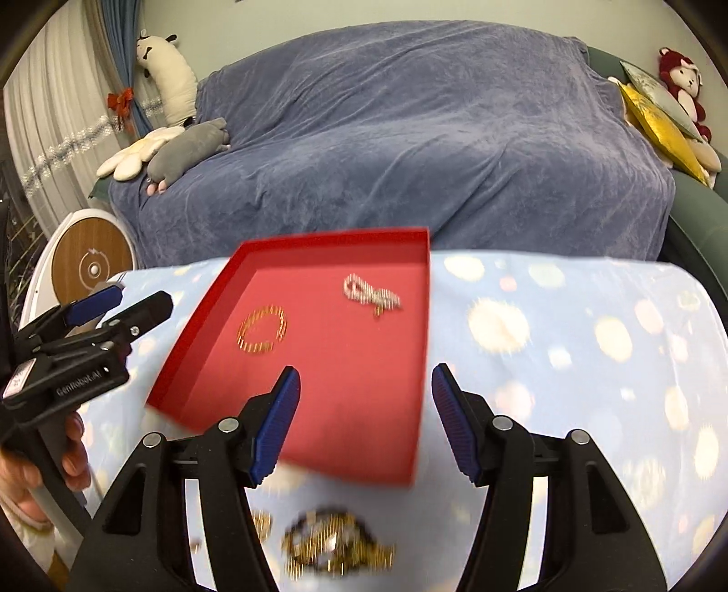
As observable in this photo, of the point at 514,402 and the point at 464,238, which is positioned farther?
the point at 464,238

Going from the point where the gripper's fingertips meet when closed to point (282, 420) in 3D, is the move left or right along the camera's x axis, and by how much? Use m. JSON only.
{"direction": "left", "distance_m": 0.030}

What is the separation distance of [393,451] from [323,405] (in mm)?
72

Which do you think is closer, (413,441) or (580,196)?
(413,441)

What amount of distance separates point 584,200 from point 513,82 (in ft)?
1.963

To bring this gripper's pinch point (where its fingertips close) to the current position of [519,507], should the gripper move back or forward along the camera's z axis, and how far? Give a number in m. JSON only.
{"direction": "back", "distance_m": 0.088}

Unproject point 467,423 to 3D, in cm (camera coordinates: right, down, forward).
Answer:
(3.2, 3.9, 7.5)

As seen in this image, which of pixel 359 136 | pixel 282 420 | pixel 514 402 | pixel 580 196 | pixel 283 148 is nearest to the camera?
pixel 282 420

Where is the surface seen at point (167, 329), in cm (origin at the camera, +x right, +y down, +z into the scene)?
(-27.6, 4.8, 32.0)

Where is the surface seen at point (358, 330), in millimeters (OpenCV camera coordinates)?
(-6, 34, 271)

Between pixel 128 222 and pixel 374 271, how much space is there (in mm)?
1270

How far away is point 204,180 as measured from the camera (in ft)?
2.699

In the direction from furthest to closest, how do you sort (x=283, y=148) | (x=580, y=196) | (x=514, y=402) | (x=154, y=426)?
(x=283, y=148)
(x=580, y=196)
(x=154, y=426)
(x=514, y=402)

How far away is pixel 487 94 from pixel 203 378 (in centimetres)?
117.1

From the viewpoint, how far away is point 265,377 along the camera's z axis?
251 mm

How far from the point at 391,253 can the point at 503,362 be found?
16.9 centimetres

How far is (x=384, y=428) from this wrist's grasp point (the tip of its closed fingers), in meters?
0.097

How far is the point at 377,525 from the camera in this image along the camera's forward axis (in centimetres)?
14.8

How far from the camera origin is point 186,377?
0.799 ft

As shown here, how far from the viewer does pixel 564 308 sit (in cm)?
24.3

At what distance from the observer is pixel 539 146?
1.901ft

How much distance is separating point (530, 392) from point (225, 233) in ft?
3.157

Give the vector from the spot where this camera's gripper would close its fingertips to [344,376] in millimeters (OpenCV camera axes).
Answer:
(-18, 35, 110)

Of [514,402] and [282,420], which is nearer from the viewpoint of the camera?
[282,420]

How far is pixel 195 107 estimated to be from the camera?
1156 millimetres

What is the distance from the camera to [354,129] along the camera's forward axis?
0.822 m

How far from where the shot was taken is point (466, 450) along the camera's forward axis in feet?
0.234
